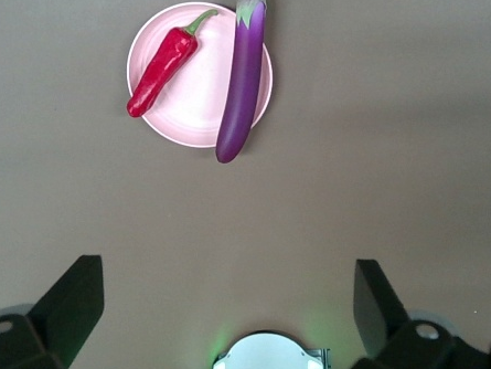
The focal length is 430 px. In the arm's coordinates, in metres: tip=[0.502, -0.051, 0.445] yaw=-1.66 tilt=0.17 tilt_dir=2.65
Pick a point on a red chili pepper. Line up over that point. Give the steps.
Red chili pepper: at (180, 43)
Spot straight below the gripper: (269, 92)
Offset right in the picture ≈ -0.113 m
Offset up in the picture ≈ 0.067 m
Picture right, in the arm's axes = (cos(yaw), sin(yaw)) = (cos(-1.66), sin(-1.66)) = (-0.089, -0.996)
Picture up, in the arm's axes = (-sin(yaw), cos(yaw)) = (0.996, -0.089)
Move = offset right × picture right + offset up × picture up = -0.113 × (-0.089, -0.996) + 0.067 × (0.996, -0.089) = (0.077, 0.107) m
Target = tip + move = (0.502, -0.051) + (0.077, 0.107) = (0.579, 0.056) m
Distance to move = √(0.077² + 0.107²) = 0.132 m
Lined up already (within 0.02 m)? 0.132 ≥ 0.02, so no
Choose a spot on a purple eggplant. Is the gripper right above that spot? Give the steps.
Purple eggplant: at (244, 85)
Spot straight below the gripper: (269, 92)
Offset right in the picture ≈ -0.029 m
Offset up in the picture ≈ 0.017 m
Picture right, in the arm's axes = (cos(yaw), sin(yaw)) = (cos(-1.66), sin(-1.66)) = (-0.089, -0.996)
Picture up, in the arm's axes = (-sin(yaw), cos(yaw)) = (0.996, -0.089)
Move = offset right × picture right + offset up × picture up = -0.029 × (-0.089, -0.996) + 0.017 × (0.996, -0.089) = (0.020, 0.027) m
Target = tip + move = (0.502, -0.051) + (0.020, 0.027) = (0.522, -0.024) m
Distance to move = √(0.020² + 0.027²) = 0.034 m
Lined up (within 0.02 m)? 0.034 ≥ 0.02, so no
